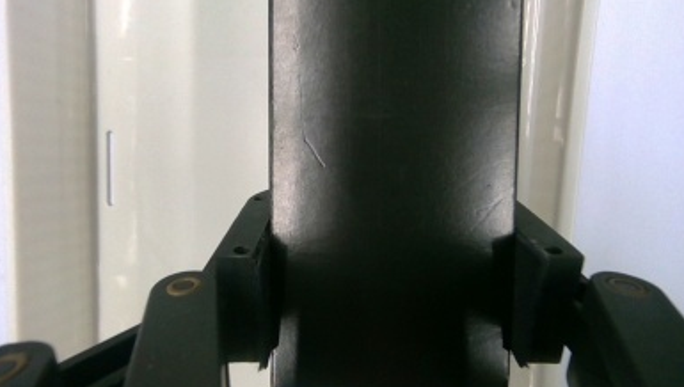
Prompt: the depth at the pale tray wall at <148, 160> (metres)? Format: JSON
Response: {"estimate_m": 0.177}

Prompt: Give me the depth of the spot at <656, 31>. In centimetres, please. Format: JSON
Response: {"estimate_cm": 14.8}

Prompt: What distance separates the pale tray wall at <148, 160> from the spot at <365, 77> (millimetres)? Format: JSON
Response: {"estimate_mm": 138}

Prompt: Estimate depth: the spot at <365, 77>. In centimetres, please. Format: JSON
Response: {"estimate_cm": 7.7}

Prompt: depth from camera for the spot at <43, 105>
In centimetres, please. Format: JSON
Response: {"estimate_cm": 15.7}

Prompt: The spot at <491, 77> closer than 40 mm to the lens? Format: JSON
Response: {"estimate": false}

